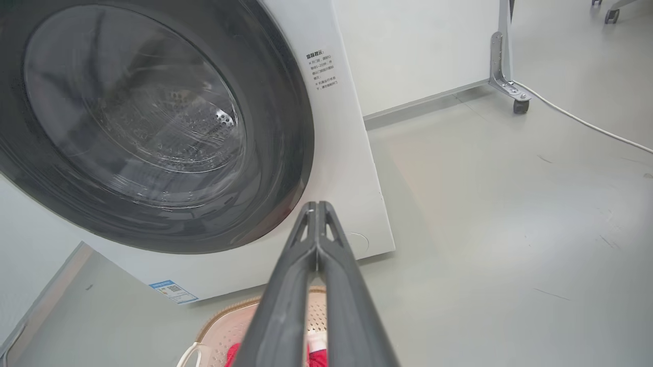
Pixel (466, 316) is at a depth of 0.49 m.
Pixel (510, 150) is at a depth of 0.77 m.
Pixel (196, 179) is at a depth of 0.46 m.
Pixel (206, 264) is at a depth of 0.58 m.
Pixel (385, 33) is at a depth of 0.85 m.
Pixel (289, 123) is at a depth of 0.37 m.
